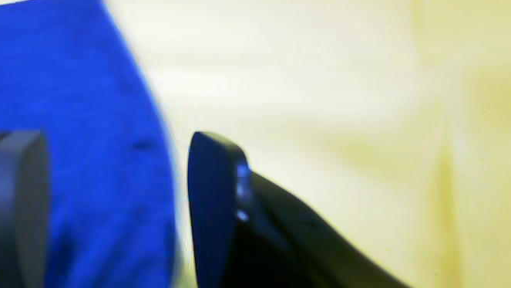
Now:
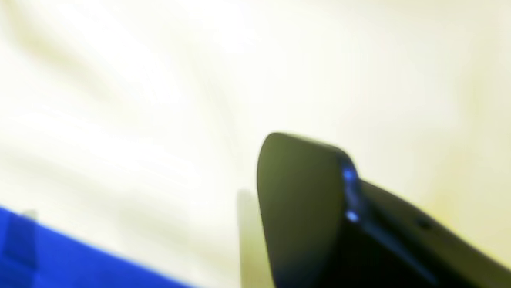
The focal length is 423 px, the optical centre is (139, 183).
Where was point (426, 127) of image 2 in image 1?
[424, 255]
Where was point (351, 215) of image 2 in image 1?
on the gripper
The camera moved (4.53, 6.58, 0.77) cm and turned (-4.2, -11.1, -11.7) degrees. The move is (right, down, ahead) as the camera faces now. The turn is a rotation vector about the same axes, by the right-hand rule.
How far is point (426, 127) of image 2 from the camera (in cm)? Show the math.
Same point in image 1: (424, 255)
Lens distortion: small
Corrected for the turn = (424, 255) rotated by (4.2, 11.1, 11.7) degrees = (534, 306)
Disparity in y = 306 - 127 = 179 px
Pixels from centre = 306 - 183 = 123 px
Depth = (focal length * move down - pixels from centre * move ahead) / disparity = (423 * 6.58 - 123 * 0.77) / 179 = (2783.34 - 94.71) / 179 = 2688.63 / 179 = 15.0 cm
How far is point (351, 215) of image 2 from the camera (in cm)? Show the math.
Same point in image 1: it moves with the camera, so can't triangulate
Estimated depth ~ 6.8 cm
